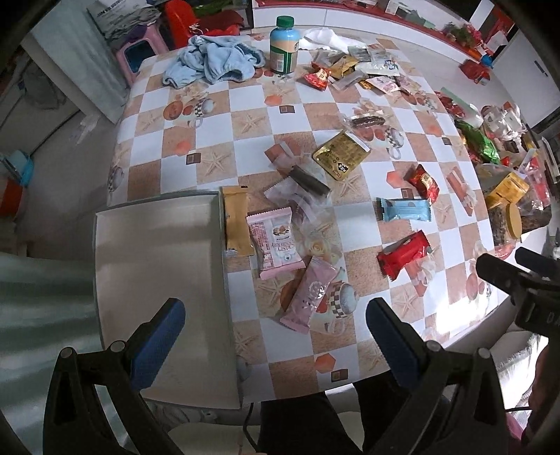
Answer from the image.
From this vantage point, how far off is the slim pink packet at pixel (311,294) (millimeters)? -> approx. 269 millimeters
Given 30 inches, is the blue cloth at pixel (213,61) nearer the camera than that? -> yep
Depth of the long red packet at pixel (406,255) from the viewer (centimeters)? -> approx. 27.4 centimeters
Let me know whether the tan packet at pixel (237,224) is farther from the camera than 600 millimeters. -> nope
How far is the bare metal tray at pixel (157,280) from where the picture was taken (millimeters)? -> approx. 271 millimeters
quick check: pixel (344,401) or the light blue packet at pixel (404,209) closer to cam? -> the light blue packet at pixel (404,209)
